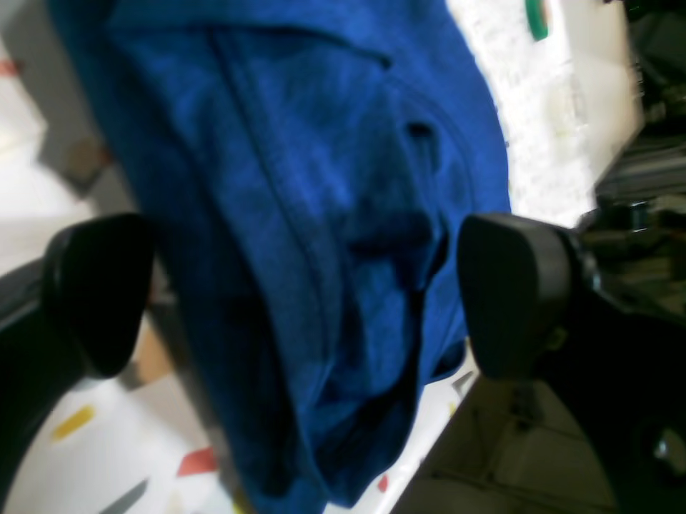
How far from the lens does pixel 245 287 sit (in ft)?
0.30

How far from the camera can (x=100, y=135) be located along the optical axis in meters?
0.11

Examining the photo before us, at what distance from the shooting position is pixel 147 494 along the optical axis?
0.11 metres

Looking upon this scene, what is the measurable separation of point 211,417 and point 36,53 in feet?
0.38

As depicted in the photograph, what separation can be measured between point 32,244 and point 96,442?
0.06 meters

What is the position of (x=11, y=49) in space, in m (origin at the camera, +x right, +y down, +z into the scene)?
(-0.085, -0.053, 0.093)

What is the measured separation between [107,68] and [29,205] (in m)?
0.04

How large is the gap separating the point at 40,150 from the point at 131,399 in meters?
0.07

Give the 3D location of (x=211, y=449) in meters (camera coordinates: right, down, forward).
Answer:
(-0.043, 0.062, 0.121)

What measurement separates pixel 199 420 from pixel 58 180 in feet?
0.27

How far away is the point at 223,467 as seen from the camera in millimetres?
124

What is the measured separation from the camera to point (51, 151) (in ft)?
0.32

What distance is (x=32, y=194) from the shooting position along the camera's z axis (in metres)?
0.09

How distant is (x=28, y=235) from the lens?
91 millimetres

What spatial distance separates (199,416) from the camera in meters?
0.12

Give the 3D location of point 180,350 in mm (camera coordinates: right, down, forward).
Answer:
(-50, 29, 114)

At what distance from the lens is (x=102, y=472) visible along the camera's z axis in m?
0.10
